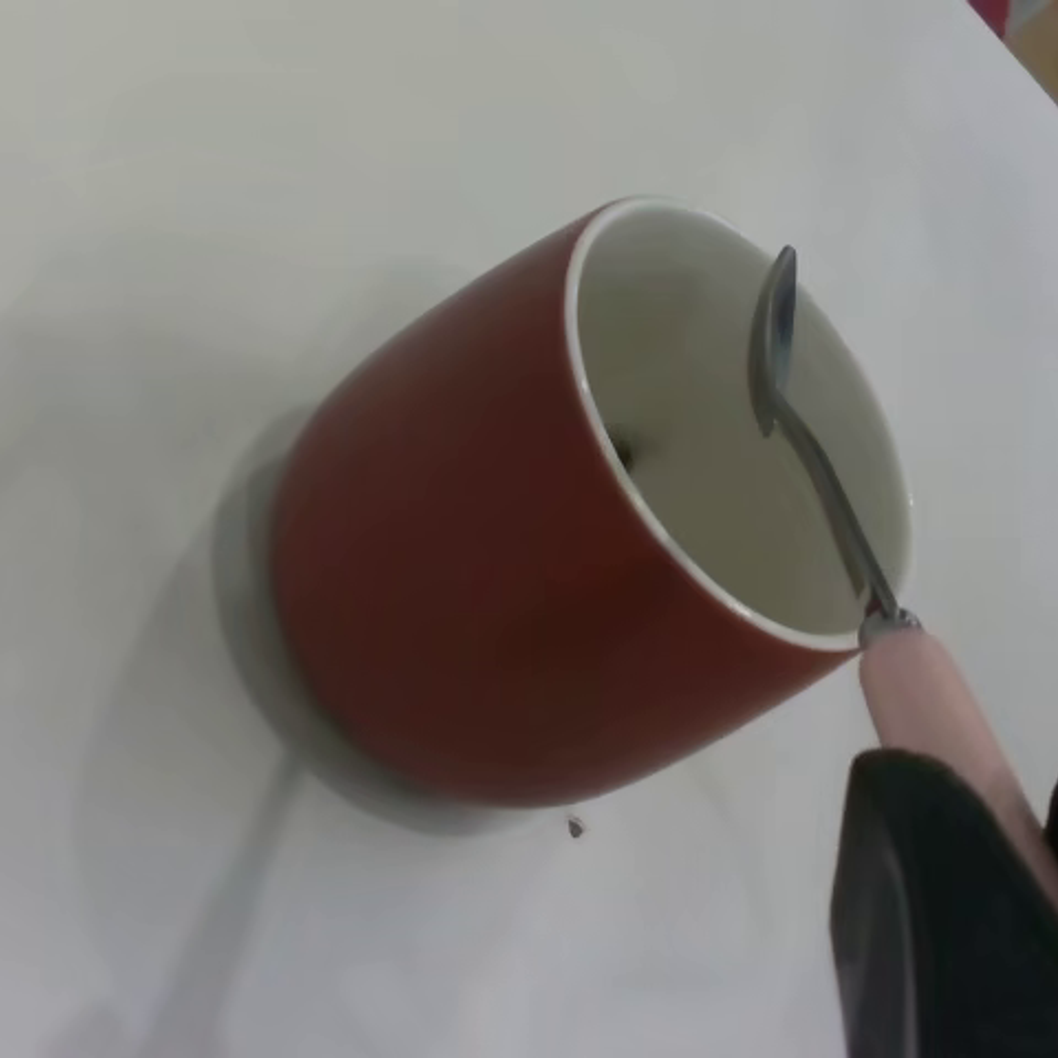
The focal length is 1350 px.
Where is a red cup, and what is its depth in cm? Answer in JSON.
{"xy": [525, 618], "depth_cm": 20.5}
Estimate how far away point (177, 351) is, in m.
0.268
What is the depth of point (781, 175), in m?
0.462
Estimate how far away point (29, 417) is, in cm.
24.1
